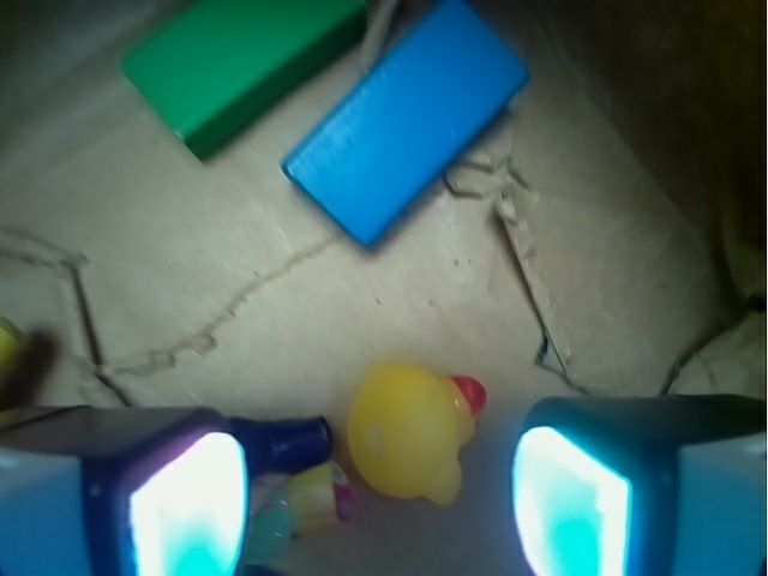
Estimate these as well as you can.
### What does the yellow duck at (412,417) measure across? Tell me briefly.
2.7 cm, roughly.

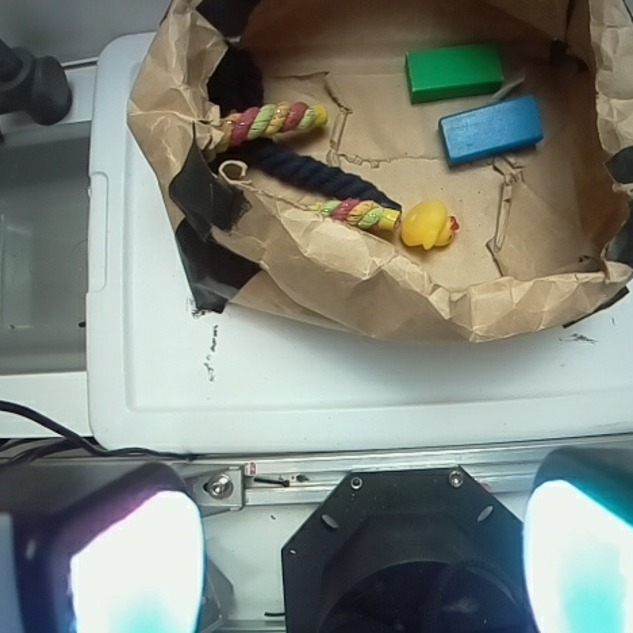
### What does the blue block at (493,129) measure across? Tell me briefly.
3.2 cm, roughly.

